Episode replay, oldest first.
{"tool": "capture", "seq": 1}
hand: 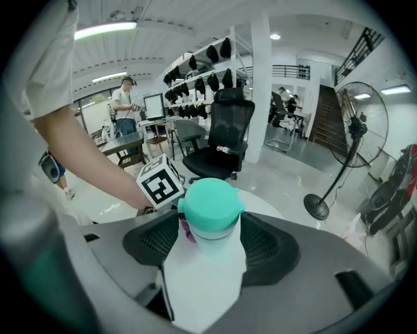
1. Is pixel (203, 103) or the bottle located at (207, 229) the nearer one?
bottle located at (207, 229)
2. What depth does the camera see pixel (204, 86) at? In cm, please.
128.5
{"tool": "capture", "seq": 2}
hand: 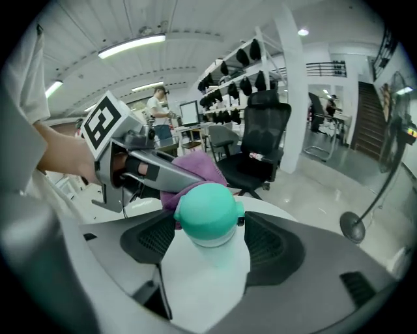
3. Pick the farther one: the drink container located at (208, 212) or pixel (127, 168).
pixel (127, 168)
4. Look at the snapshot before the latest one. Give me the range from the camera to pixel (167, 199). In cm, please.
17.0
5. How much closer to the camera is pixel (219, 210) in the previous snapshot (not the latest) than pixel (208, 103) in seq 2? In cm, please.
211.1
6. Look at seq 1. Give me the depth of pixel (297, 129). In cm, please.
120.8
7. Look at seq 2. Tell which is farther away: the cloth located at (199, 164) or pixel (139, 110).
pixel (139, 110)
